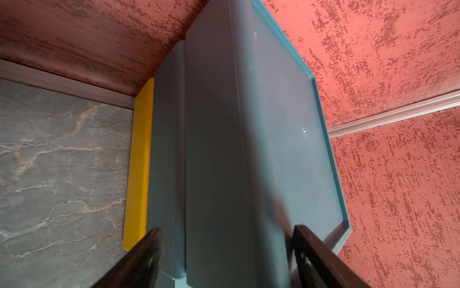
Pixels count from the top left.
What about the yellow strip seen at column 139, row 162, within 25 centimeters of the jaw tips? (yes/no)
yes
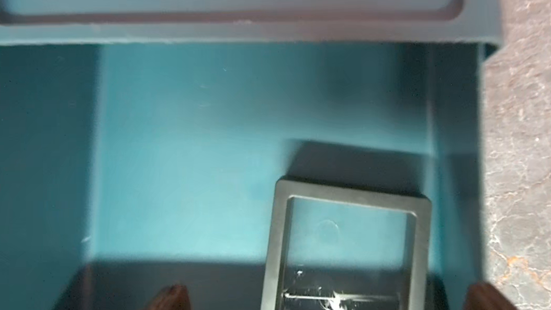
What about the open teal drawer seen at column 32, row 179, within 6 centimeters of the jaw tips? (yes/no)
no
